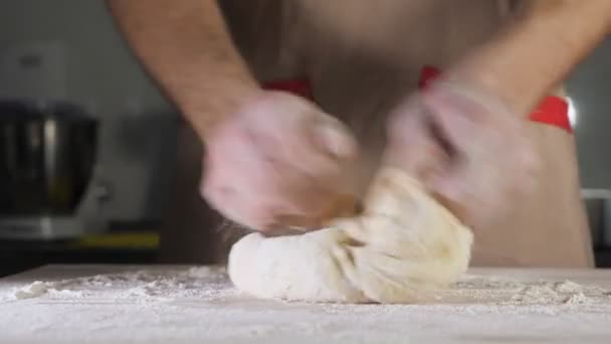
The span of the dough seen at (x=361, y=251) along its longest direction is nineteen centimetres.
Relative to the camera, the dough seen at (x=361, y=251) sits at a depth of one hundred twenty-one centimetres.
